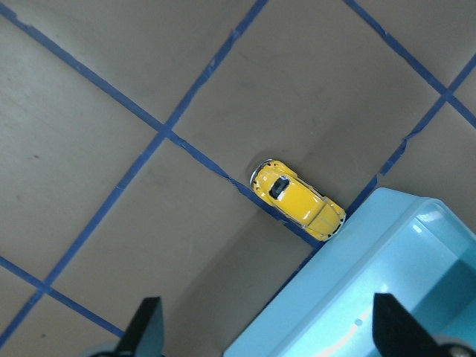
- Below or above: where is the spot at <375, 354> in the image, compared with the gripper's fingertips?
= below
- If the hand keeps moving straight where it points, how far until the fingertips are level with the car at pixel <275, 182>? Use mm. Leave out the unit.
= 229
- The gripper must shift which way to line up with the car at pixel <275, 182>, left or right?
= right
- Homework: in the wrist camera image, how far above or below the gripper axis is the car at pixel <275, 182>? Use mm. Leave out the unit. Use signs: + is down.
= -33
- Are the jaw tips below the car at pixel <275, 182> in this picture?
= yes
